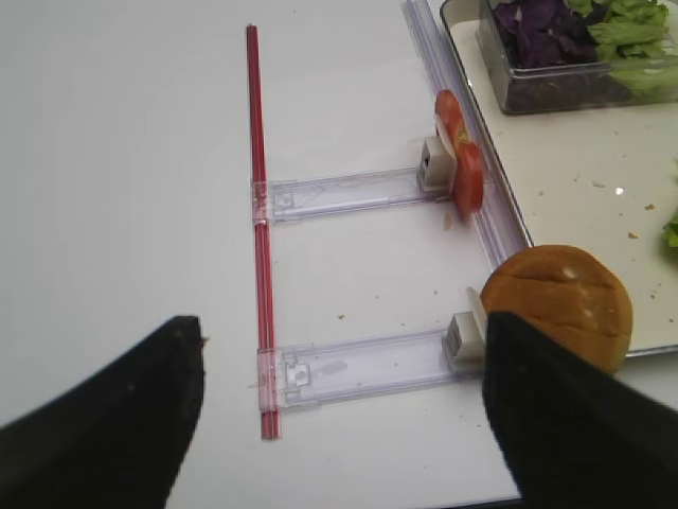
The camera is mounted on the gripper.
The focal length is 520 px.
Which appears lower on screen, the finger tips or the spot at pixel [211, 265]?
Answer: the finger tips
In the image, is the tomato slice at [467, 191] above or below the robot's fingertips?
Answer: above
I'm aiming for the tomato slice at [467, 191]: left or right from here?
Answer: right
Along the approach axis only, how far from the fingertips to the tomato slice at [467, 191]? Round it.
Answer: approximately 24 centimetres
